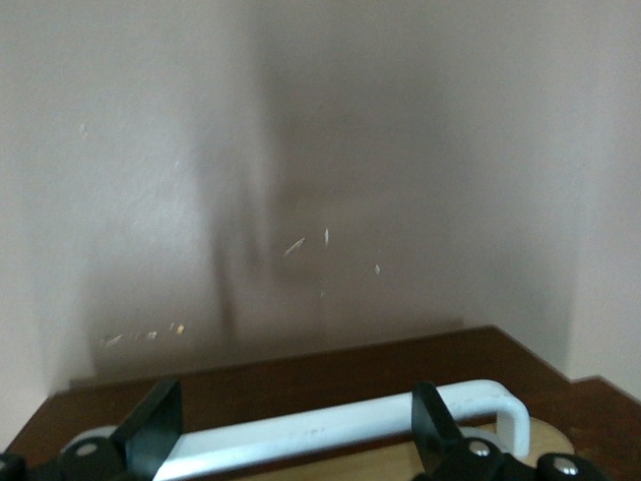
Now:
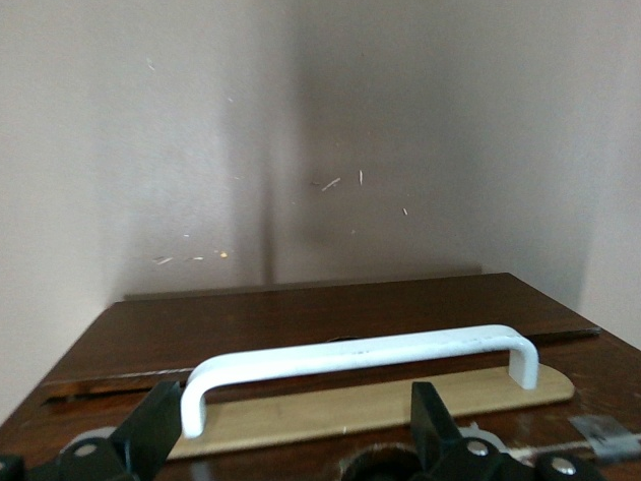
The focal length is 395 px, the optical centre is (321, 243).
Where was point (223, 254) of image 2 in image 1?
[180, 327]
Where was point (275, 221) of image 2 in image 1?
[235, 288]
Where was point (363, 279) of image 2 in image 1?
[336, 342]
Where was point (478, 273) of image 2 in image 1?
[459, 328]
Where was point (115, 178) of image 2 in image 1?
[50, 254]
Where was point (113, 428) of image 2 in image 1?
on the gripper
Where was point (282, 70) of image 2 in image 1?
[233, 127]
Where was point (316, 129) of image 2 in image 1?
[274, 188]
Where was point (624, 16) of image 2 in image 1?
[595, 54]
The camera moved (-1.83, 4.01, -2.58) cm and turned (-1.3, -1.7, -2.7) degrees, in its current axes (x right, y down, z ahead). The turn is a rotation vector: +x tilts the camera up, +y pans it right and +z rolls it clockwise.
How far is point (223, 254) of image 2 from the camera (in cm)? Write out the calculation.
Match in image 1: (180, 327)
Lens distortion: small
Without the rotation = (180, 327) rotated by (1.3, 1.7, 2.7) degrees = (190, 311)
Disparity in y = 311 − 254 = 57 px
Pixels from centre = 311 − 243 = 68 px
Depth = (focal length × move down − pixels from centre × move ahead) ÷ disparity = (395 × 4.01 − 68 × (-2.58)) ÷ 57 = (1583.95 − (-175.44)) ÷ 57 = 1759.39 ÷ 57 = 30.9 cm
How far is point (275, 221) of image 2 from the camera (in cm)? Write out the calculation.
Match in image 1: (235, 288)
Lens distortion: small
Without the rotation = (235, 288) rotated by (1.3, 1.7, 2.7) degrees = (246, 275)
Disparity in y = 275 − 221 = 54 px
Pixels from centre = 275 − 243 = 32 px
Depth = (focal length × move down − pixels from centre × move ahead) ÷ disparity = (395 × 4.01 − 32 × (-2.58)) ÷ 54 = (1583.95 − (-82.56)) ÷ 54 = 1666.51 ÷ 54 = 30.9 cm
